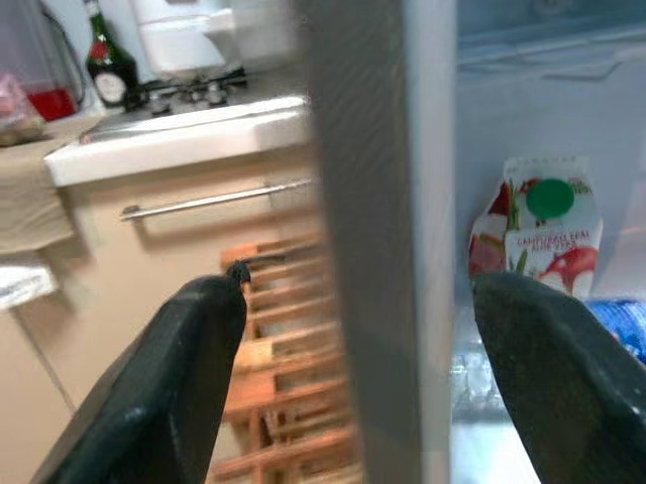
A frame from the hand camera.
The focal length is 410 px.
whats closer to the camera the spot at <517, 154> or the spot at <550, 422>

spot at <550, 422>

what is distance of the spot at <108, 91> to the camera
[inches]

34

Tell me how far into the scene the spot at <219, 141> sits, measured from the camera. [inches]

20

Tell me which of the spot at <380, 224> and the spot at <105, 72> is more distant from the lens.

spot at <105, 72>

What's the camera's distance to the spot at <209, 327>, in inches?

3

